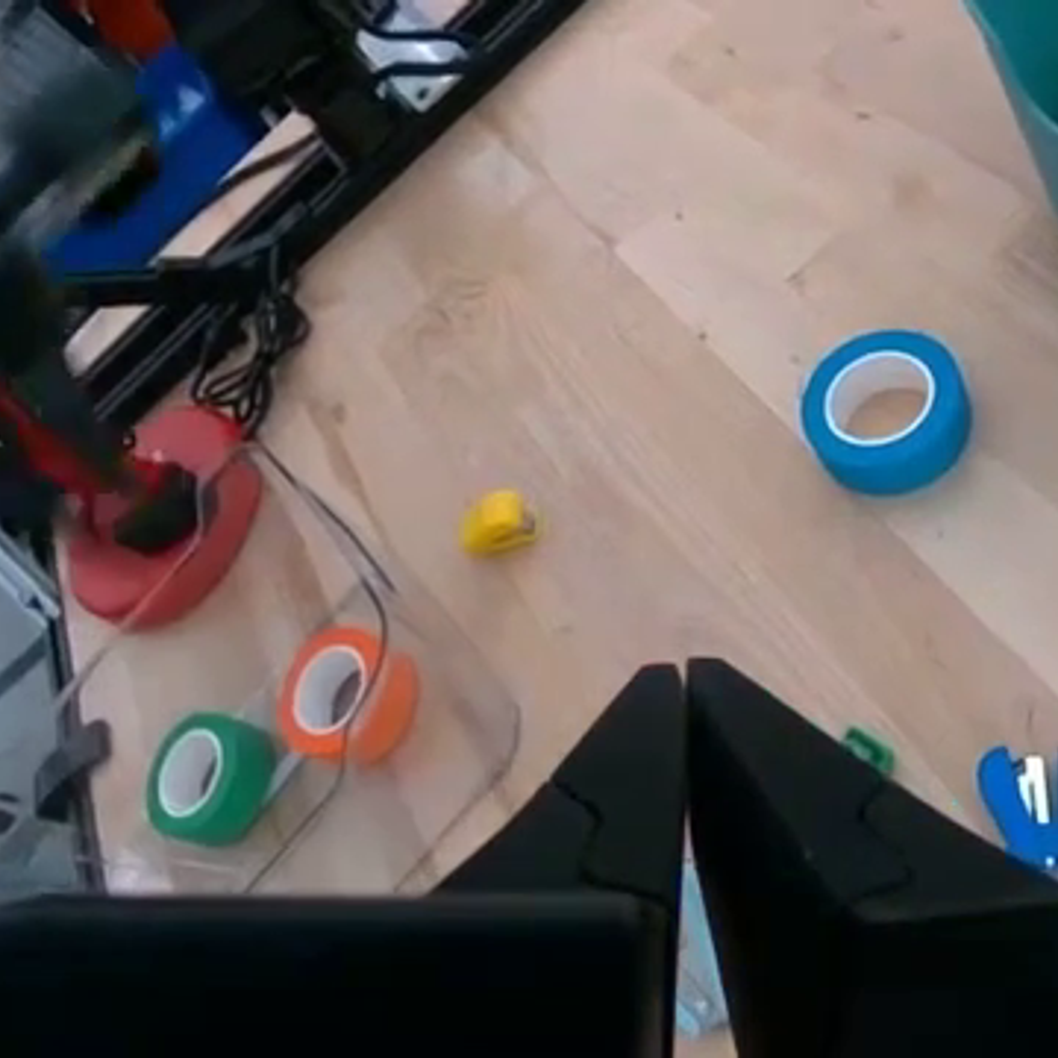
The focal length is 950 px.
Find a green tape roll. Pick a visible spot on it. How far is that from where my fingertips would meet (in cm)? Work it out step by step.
Where the fingertips would meet: pixel (678, 697), depth ≈ 10.9 cm
Green tape roll: pixel (213, 768), depth ≈ 46.1 cm
Ahead = object depth - fingertip depth = 46.1 - 10.9 = 35.2 cm
Right of the fingertips ≈ -19.2 cm
Down from the fingertips ≈ 9.5 cm
Distance = sqrt(ahead^2 + right^2 + down^2) = sqrt(35.2^2 + (-19.2)^2 + 9.5^2) = 41.2 cm
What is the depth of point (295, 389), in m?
0.61
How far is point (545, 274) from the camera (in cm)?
53.4
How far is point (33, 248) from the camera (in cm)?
24.4
